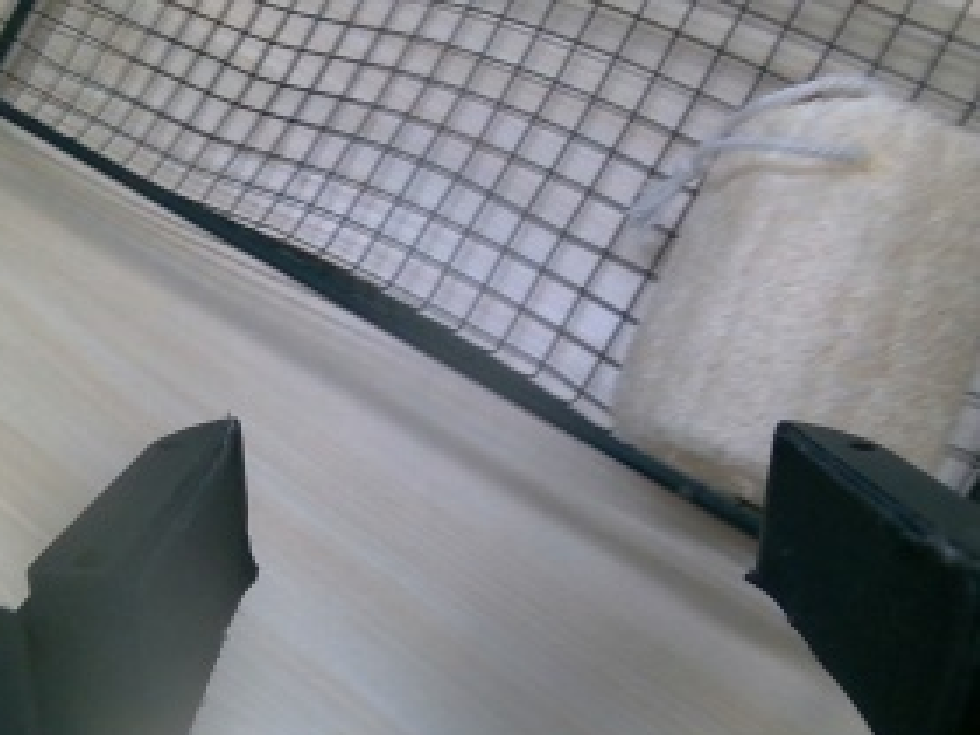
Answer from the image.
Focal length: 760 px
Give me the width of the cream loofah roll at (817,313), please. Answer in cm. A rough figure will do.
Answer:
6 centimeters
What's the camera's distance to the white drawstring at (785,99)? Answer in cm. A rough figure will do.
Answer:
15 centimeters
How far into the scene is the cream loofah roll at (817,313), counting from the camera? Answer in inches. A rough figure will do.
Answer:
5 inches
